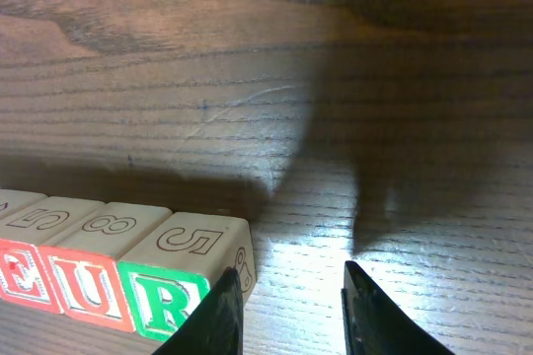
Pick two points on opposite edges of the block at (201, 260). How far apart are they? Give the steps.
Physical size ≈ 4.1 cm
Edges: (127, 298), (250, 236)
Apparent size = sqrt((250 - 127)^2 + (298 - 236)^2) = 138 px
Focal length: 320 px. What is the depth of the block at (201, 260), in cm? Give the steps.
Depth = focal length * physical size / apparent size = 320 * 4.1 / 138 = 9.5 cm
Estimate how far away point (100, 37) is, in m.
0.099
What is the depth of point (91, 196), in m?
0.127
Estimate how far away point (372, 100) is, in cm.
8.4
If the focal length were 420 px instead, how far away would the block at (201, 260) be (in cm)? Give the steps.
Depth = focal length * physical size / apparent size = 420 * 4.1 / 138 = 12.5 cm
